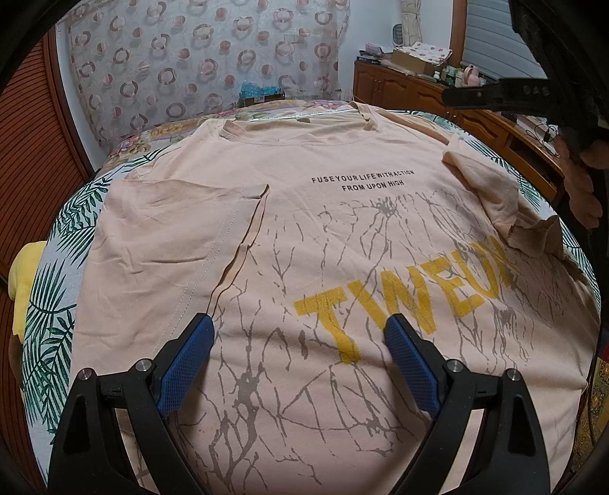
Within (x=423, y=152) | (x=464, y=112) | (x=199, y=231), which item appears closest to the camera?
(x=199, y=231)

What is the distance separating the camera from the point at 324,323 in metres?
0.113

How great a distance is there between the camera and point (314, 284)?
127mm

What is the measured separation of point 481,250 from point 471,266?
0.083 feet

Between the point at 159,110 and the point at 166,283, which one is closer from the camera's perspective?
the point at 166,283

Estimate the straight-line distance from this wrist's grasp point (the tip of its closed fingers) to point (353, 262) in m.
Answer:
0.046

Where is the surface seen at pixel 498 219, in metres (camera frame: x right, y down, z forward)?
(0.192, -0.037, 0.164)

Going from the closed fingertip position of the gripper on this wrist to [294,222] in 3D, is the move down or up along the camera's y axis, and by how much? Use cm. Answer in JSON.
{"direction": "up", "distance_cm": 5.8}

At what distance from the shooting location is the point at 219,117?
3.288ft

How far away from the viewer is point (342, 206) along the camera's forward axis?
16.8 cm

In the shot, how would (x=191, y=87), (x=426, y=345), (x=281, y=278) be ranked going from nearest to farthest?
(x=426, y=345) < (x=281, y=278) < (x=191, y=87)

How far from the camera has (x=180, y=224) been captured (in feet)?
0.505

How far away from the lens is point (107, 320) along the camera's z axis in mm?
105

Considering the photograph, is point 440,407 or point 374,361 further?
point 374,361

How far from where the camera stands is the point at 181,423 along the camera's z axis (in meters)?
0.080

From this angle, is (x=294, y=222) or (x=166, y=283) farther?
(x=294, y=222)

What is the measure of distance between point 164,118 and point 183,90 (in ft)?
0.891

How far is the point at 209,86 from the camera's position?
4.383 feet

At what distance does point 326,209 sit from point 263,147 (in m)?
0.116

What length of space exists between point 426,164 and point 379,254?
0.507ft

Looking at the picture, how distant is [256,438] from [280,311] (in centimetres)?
6.5

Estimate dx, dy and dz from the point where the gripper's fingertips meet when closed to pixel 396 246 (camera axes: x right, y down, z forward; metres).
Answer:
(0.064, -0.042, 0.015)

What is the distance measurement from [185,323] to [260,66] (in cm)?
195.5

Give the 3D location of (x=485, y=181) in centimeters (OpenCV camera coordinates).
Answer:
(19.8, -8.1, 18.3)

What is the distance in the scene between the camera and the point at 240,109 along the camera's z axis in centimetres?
106.9

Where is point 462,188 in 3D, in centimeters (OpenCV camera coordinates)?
(16.9, -7.2, 19.5)

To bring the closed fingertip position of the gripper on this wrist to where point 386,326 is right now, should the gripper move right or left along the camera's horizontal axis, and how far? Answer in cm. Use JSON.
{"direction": "right", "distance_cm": 4.4}
